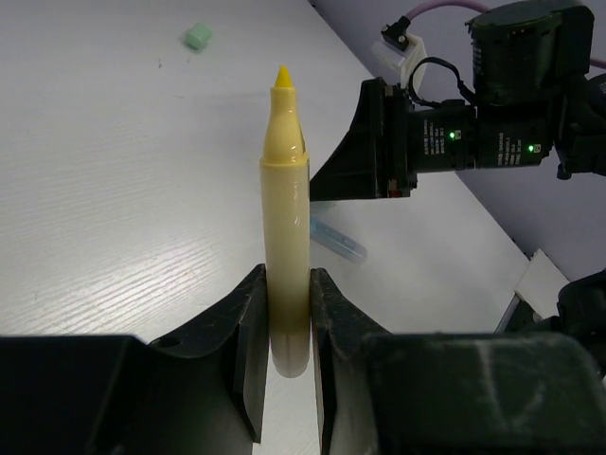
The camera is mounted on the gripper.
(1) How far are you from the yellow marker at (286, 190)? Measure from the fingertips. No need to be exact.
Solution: The yellow marker at (286, 190) is 5 cm away.
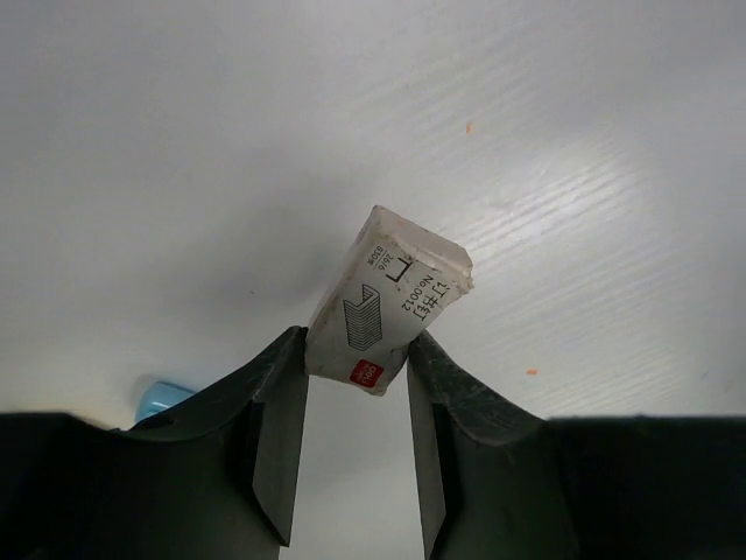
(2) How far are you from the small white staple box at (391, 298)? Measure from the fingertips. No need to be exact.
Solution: The small white staple box at (391, 298) is 3 cm away.
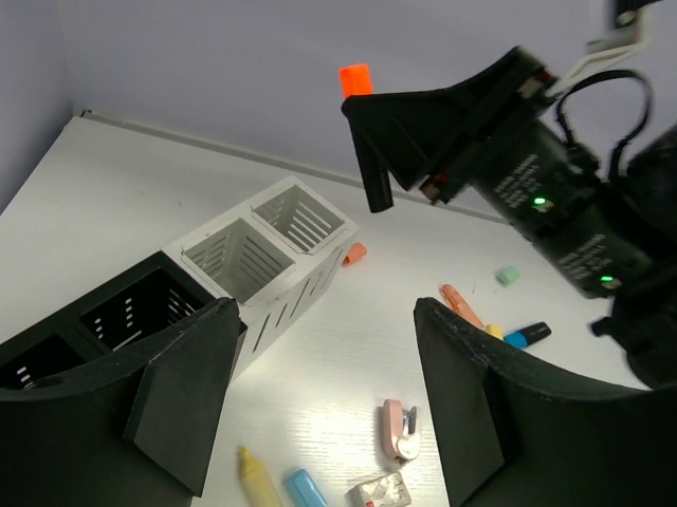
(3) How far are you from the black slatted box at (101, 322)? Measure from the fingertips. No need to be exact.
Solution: The black slatted box at (101, 322) is 26 cm away.
